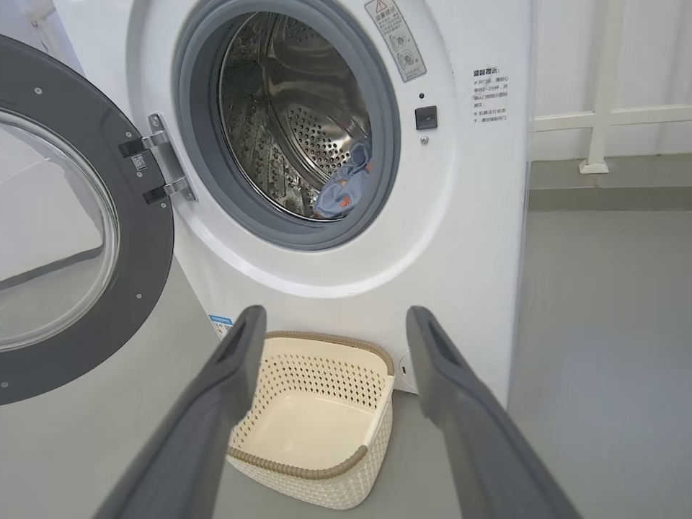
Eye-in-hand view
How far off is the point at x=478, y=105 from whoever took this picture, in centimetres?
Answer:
32.5 centimetres.
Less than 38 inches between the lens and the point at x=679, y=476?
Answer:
Yes.
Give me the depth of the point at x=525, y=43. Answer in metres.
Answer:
0.289 metres.
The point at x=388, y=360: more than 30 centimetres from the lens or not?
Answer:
Yes.
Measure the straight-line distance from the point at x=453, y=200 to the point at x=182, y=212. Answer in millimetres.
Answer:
435 millimetres.
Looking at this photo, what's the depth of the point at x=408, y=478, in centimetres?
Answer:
49.9 centimetres.
